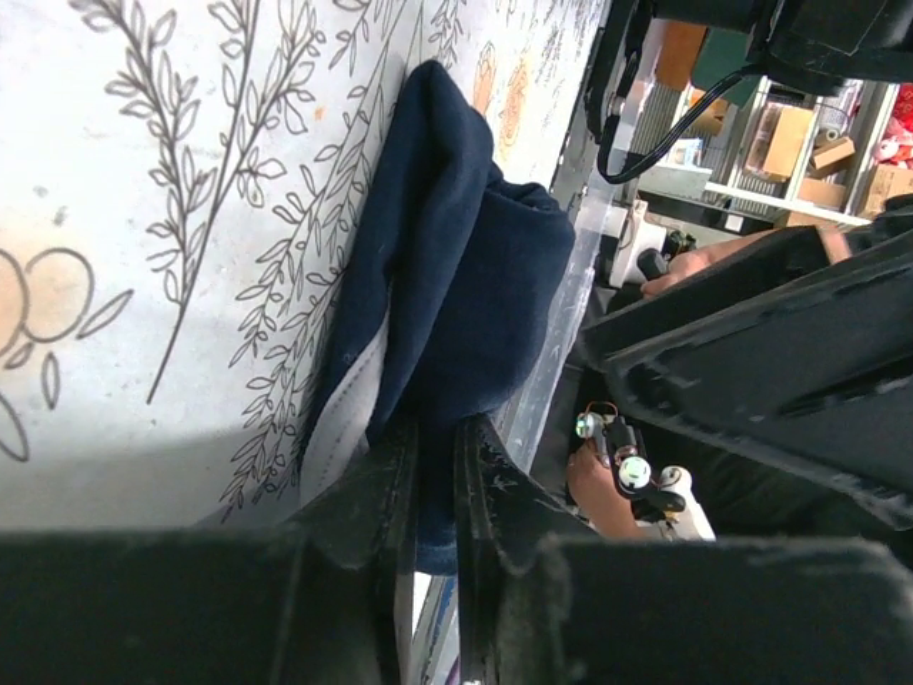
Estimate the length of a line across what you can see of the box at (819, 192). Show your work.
Real size ≈ 22.5 cm
Edges: (800, 189), (844, 197)
Apparent size = √((844 - 800)² + (197 - 189)²) = 45 px
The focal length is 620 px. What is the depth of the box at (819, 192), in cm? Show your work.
Depth = focal length × real size / apparent size = 620 × 22.5 / 45 = 310.0 cm
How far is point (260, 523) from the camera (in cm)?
11.1
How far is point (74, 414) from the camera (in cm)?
6.2
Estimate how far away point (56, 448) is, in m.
0.061
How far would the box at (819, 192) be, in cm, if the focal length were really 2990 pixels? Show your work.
Depth = focal length × real size / apparent size = 2990 × 22.5 / 45 = 1495.0 cm
